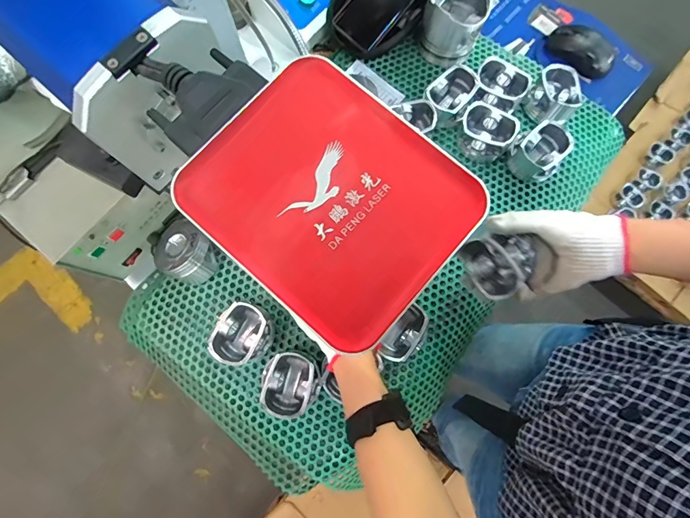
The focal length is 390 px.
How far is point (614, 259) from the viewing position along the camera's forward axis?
0.38 m

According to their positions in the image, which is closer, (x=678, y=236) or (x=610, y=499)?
(x=610, y=499)

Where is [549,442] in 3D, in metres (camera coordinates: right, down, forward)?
(0.154, 0.137, 0.289)

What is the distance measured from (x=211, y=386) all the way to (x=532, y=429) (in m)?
0.39

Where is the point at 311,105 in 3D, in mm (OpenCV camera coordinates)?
(-16, -73, 184)

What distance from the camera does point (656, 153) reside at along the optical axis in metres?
1.19

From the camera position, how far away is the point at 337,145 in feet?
0.59

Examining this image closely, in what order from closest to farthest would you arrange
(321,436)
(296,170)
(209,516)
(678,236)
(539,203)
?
(296,170) < (678,236) < (321,436) < (539,203) < (209,516)

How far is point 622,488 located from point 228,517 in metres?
1.28

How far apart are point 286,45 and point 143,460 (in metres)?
1.22

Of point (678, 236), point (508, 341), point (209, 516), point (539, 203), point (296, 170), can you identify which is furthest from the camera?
point (209, 516)

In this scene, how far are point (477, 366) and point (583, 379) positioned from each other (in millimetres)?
456

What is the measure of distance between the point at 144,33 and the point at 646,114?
1534mm

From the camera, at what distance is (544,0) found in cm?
65.5

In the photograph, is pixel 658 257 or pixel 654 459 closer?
pixel 654 459

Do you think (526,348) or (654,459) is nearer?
(654,459)

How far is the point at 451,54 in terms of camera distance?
1.922ft

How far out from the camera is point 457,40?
561 millimetres

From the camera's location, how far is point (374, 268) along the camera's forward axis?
6.74 inches

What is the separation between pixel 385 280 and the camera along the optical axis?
17.1 centimetres

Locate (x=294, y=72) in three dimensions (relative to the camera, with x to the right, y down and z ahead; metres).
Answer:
(-0.024, -0.090, 0.186)

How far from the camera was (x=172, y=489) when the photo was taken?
3.845ft

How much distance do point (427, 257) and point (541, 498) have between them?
0.727 feet
